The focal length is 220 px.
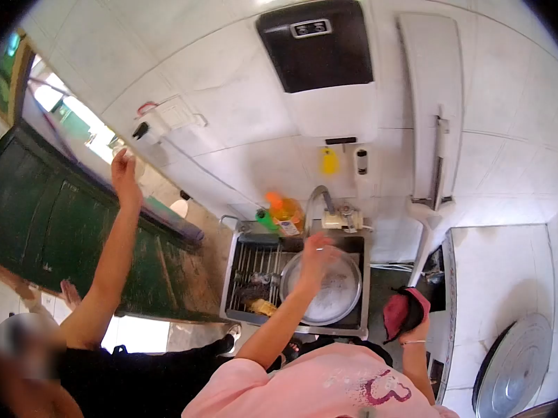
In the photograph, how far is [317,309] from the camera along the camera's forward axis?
2.477 ft

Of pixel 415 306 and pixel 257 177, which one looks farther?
pixel 257 177

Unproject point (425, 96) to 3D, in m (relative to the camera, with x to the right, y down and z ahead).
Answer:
(0.251, -0.199, 0.269)

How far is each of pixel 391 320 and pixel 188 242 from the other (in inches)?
73.65

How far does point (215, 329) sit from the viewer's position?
4.841 ft

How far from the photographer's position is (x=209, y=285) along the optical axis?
5.586ft

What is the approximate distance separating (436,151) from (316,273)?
358 mm

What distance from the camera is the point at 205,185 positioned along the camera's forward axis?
774mm

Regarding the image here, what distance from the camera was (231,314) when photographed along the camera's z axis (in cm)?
82.3

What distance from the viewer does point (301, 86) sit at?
0.996 ft

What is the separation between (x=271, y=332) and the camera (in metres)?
0.359

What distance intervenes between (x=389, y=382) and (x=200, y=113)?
2.107 feet

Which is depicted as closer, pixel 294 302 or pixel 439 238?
pixel 294 302

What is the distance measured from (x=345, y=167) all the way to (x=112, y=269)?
0.649 meters

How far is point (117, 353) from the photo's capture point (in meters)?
0.665

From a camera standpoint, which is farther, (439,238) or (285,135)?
(439,238)

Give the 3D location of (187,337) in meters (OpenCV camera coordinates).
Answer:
(-0.842, 1.155, 1.575)

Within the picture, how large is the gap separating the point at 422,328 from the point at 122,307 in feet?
3.880

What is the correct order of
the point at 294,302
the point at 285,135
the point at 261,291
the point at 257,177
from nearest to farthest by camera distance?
the point at 294,302
the point at 285,135
the point at 257,177
the point at 261,291

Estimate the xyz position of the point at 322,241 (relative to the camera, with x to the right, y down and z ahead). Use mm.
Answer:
(103, 76, 496)

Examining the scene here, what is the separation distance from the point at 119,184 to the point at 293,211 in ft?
1.810

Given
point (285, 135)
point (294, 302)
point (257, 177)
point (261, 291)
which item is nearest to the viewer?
point (294, 302)

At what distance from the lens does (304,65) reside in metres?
0.271
